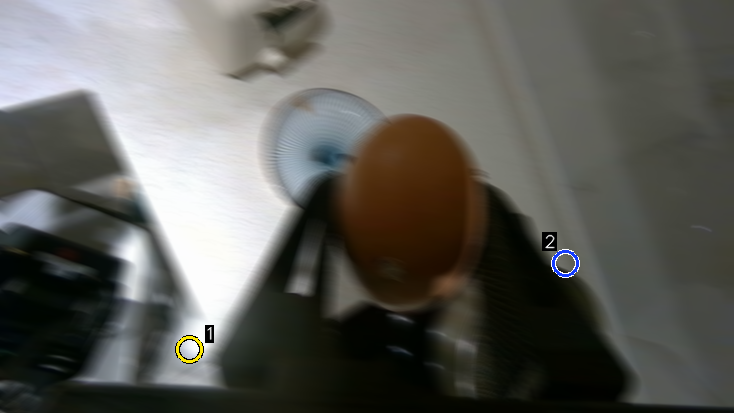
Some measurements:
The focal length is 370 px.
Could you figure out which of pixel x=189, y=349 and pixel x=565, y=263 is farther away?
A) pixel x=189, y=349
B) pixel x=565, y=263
A
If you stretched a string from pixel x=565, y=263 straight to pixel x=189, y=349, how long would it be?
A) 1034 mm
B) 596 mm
A
